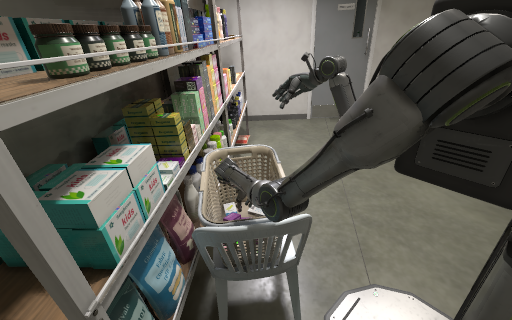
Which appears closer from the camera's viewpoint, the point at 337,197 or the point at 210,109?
the point at 210,109

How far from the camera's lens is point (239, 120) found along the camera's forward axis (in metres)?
2.63

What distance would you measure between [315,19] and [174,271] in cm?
354.1

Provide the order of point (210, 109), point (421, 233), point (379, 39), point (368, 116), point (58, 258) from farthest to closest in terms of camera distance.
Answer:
1. point (379, 39)
2. point (421, 233)
3. point (210, 109)
4. point (58, 258)
5. point (368, 116)

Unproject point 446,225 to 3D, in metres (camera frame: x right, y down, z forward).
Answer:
(1.389, 0.478, 1.757)

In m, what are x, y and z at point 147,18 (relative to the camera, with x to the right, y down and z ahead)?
(-0.348, -0.454, 0.773)

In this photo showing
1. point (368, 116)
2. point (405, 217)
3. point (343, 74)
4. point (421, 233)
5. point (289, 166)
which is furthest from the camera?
point (289, 166)

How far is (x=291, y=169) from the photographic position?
257.1 cm

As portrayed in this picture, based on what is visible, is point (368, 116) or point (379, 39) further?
point (379, 39)

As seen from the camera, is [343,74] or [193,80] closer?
[343,74]

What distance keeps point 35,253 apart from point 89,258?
0.21m

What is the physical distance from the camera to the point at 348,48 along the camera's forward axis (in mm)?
3441

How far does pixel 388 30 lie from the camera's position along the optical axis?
3.31 m

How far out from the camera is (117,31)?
599 millimetres

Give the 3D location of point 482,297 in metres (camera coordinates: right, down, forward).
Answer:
(0.477, 0.290, 0.508)

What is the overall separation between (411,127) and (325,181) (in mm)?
190

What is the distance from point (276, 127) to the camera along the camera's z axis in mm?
3691

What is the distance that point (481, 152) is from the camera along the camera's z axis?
1.179ft

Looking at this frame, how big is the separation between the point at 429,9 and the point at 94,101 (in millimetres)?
4047

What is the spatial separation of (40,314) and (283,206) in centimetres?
53.0

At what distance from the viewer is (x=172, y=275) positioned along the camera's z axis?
831mm

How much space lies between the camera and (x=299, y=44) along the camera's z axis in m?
3.45

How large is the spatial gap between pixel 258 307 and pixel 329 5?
3.57 meters
